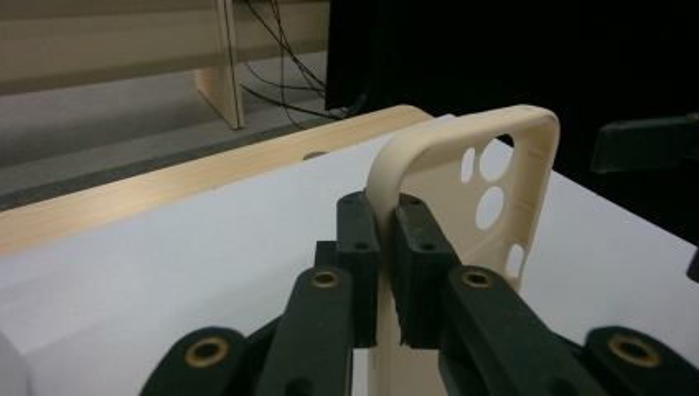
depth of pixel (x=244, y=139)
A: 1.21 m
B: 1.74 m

B: 1.74 m

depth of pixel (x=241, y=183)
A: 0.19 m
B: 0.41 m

B: 0.41 m

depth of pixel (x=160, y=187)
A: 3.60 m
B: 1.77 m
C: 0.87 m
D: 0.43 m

D: 0.43 m

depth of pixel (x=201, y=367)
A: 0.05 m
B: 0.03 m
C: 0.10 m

A: 0.05 m

